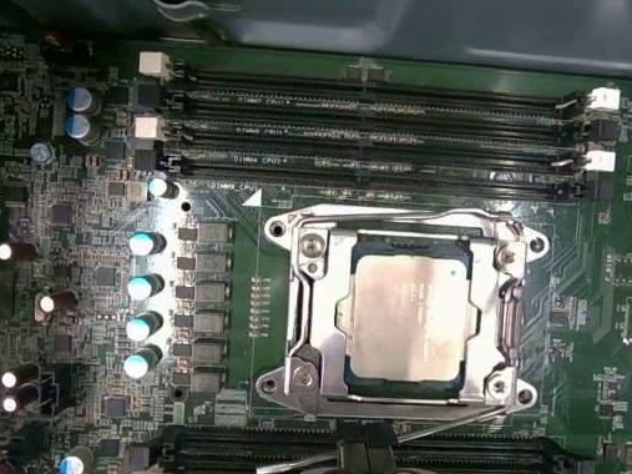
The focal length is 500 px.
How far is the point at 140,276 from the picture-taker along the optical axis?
0.554ft

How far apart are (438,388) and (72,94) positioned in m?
0.161

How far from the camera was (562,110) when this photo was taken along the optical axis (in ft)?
0.574

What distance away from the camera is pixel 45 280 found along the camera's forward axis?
176mm

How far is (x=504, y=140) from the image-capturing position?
177 millimetres

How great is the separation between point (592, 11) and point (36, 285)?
0.649 feet

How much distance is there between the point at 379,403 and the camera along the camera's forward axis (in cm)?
17.9

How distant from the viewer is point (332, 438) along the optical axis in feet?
0.576

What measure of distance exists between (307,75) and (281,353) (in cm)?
10.0

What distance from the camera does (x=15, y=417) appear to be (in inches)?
6.89

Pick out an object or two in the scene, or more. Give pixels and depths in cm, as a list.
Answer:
- socket (309, 322): 17.3 cm

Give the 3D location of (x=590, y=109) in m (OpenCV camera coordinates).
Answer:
(0.093, -0.043, 0.165)

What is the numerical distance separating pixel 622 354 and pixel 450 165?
0.322 ft

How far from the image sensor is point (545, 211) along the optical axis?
180 mm

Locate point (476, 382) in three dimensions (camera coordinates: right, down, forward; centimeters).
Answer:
(5.8, 5.2, 17.3)
